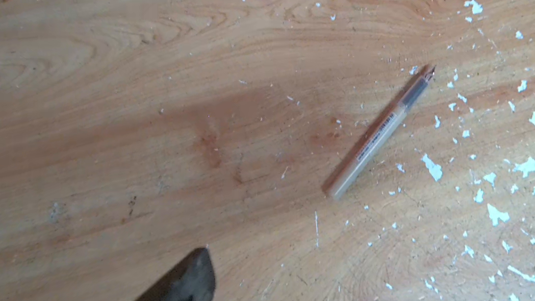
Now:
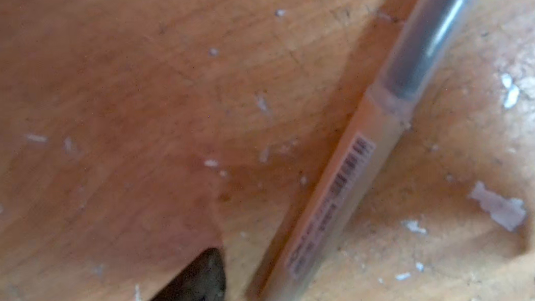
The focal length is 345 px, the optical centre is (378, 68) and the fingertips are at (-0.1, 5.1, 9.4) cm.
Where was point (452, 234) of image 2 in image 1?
[414, 175]
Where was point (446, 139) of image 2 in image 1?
[416, 133]
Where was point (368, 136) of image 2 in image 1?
[395, 113]
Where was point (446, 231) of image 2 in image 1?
[411, 173]
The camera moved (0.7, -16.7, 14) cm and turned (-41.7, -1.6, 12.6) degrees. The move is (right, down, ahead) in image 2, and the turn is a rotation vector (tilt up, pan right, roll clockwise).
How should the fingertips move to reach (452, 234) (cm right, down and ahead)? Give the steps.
Same point in image 1: (414, 175)
Lens distortion: small
With the camera's turn undone = (414, 175) rotated by (41.7, 1.6, -12.6) degrees = (420, -100)
Parallax in y = -100 - 234 = -334 px
Pixels from centre = -100 - 68 = -168 px
Depth = (focal length × move down - pixels from centre × move ahead) / parallax = (345 × (-16.7) - (-168) × 14) / (-334) = (-5761.5 - (-2352)) / (-334) = -3409.5 / (-334) = 10.2 cm
Right of the camera ≈ 2.2 cm
Down from the camera ≈ 4.6 cm
From the fingertips = (right, down, depth) - fingertips = (2.2, 4.6, 10.2) - (-0.1, 5.1, 9.4) = (2.3, -0.5, 0.8) cm
If I closed now, would that point be between the fingertips? maybe
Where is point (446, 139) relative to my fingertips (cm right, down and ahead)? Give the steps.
Same point in image 1: (416, 133)
Lens distortion: small
With the camera's turn undone = (416, 133) rotated by (41.7, 1.6, -12.6) degrees = (417, -151)
Parallax in y = -151 - 139 = -290 px
Pixels from centre = -151 - 68 = -219 px
Depth = (focal length × move down - pixels from centre × move ahead) / parallax = (345 × (-16.7) - (-219) × 14) / (-290) = (-5761.5 - (-3066)) / (-290) = -2695.5 / (-290) = 9.3 cm
Right of the camera = (x - centre x) × depth / focal length = (446 - 378) × 9.3 / 345 = 1.8 cm
Down from the camera = (y - centre y) × depth / focal length = (139 - 68) × 9.3 / 345 = 1.9 cm
From the fingertips = (right, down, depth) - fingertips = (1.8, 1.9, 9.3) - (-0.1, 5.1, 9.4) = (1.9, -3.2, -0.1) cm
If I closed now, would that point be between the fingertips? no
